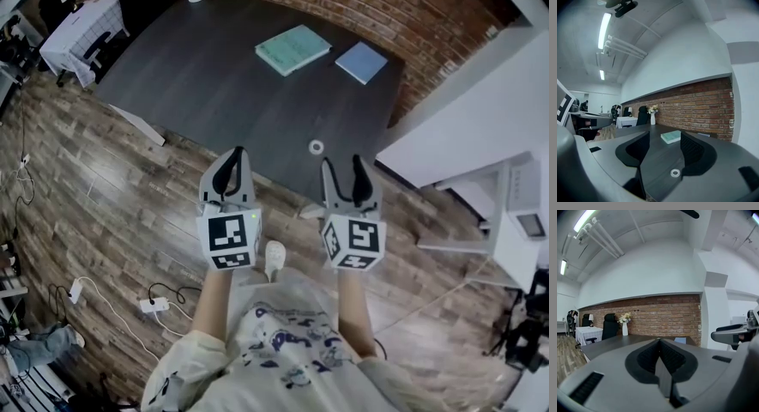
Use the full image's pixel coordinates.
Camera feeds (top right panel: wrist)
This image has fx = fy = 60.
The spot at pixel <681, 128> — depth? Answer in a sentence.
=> The spot at pixel <681, 128> has a depth from the camera of 82.2 cm.
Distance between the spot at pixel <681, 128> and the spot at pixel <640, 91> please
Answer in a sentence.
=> The distance of the spot at pixel <681, 128> from the spot at pixel <640, 91> is about 137.2 cm.
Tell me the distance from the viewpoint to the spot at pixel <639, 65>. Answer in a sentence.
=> The spot at pixel <639, 65> sits 200.3 cm from the camera.
